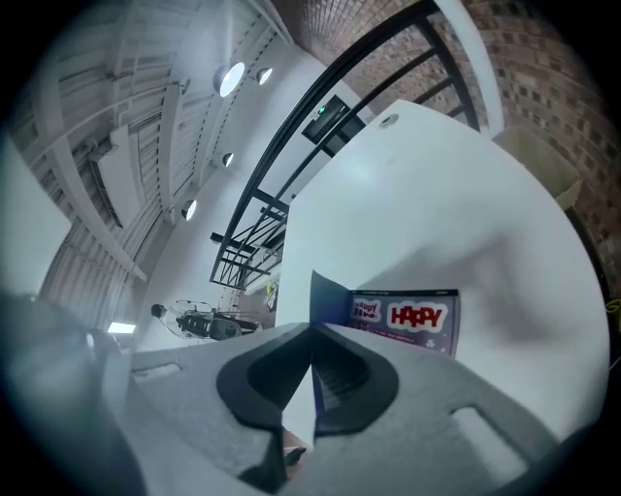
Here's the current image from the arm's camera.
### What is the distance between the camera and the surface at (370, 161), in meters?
Depth: 0.319 meters.

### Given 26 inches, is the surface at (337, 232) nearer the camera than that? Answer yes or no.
Yes

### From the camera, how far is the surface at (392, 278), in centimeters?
Approximately 19.4 centimeters.

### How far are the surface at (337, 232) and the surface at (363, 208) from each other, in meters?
My estimate is 0.079 meters.

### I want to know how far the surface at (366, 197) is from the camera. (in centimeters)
Maybe 29.4 centimeters.

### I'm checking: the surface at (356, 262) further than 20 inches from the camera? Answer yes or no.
No

